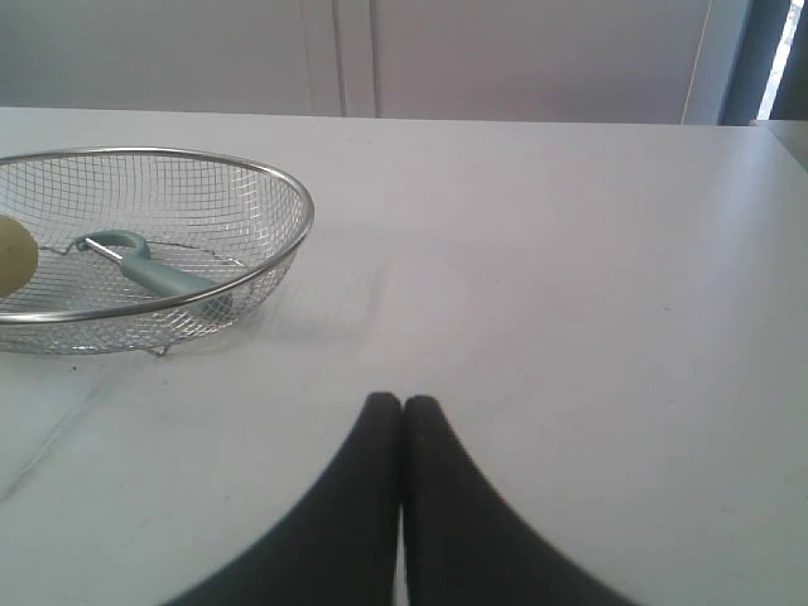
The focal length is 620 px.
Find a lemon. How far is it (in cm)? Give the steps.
Position in the image: (20, 268)
Opposite edges: (18, 222), (18, 288)
Size in the image = 288 − 222 = 66 px
Physical size ≈ 4.5 cm
Depth = focal length × physical size / size in the image = 620 × 4.5 / 66 = 42.3 cm
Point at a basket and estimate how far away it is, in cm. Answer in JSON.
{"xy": [225, 220], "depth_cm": 48.8}
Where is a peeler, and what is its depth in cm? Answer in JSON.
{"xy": [167, 280], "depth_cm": 41.0}
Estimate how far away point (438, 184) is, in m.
0.56
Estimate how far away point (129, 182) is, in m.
0.50
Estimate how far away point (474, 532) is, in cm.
7.1
